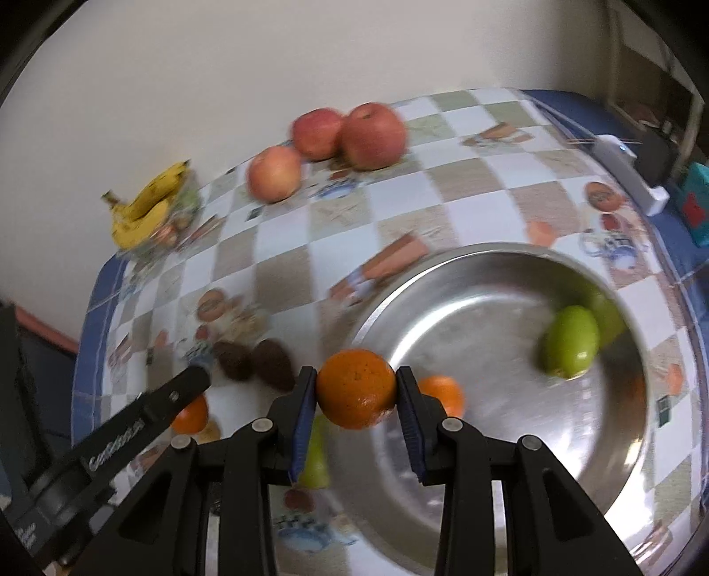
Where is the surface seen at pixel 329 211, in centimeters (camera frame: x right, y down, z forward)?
(-2.4, -9.4, 26.3)

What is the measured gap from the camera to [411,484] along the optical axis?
15.0 cm

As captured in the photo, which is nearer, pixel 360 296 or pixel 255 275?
pixel 360 296

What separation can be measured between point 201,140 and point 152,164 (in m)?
0.11

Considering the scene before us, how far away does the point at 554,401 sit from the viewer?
0.461ft

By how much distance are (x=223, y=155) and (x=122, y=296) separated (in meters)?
0.32

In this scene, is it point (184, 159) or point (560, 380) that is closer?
point (560, 380)

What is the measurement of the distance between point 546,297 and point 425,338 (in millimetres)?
98

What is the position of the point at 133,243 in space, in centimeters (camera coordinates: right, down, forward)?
(-35.6, -9.9, 32.5)

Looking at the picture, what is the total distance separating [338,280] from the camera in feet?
0.75

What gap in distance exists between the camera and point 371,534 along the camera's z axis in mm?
118

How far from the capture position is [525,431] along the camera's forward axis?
5.55 inches

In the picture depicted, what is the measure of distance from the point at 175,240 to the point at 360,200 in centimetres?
30.6

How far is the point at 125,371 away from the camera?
0.963ft

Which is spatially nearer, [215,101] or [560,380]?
[560,380]

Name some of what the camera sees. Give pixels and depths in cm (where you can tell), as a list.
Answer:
- shiny metal bowl (465, 310): 18.5 cm
- clear tray (186, 204)
- worktop (284, 239): 26.6 cm
- smooth green fruit (570, 340): 12.5 cm
- small orange (443, 395)

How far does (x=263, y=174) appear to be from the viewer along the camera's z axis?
267 mm

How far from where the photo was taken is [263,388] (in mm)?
215
